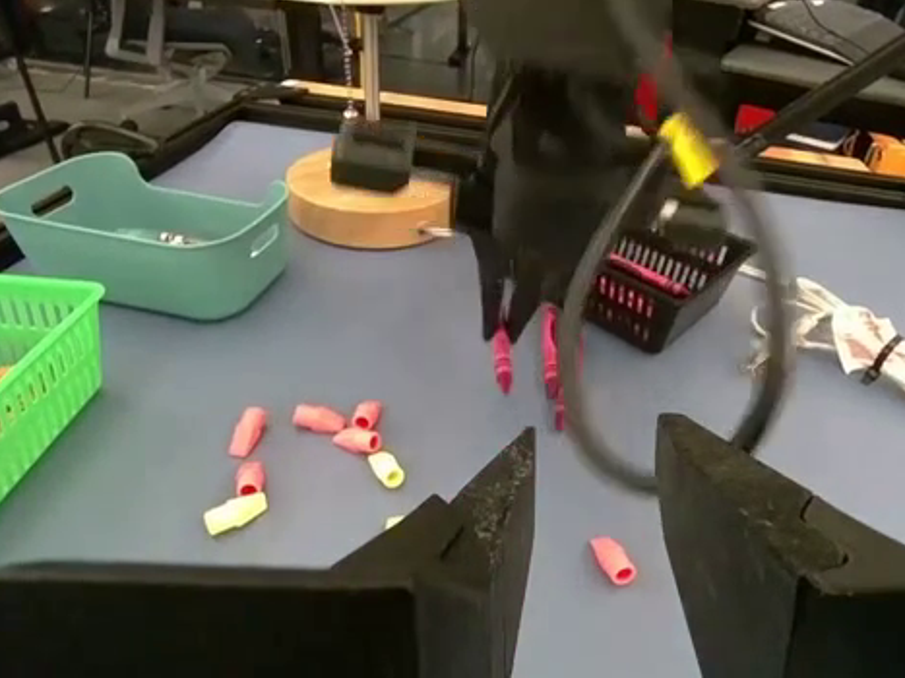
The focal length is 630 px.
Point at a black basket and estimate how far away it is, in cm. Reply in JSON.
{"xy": [636, 308], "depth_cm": 38.2}
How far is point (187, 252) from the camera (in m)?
0.346
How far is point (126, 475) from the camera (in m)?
0.288
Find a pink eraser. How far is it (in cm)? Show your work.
Position in the image: (619, 570)
Opposite edges: (599, 537), (626, 584)
Size in pixels = sqrt((626 - 599)^2 + (584 - 537)^2) = 54 px
True size: about 2.3 cm
Depth = focal length * true size / size in pixels = 630 * 2.3 / 54 = 26.8 cm
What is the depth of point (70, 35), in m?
3.000
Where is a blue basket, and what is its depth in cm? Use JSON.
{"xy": [188, 279], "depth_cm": 36.0}
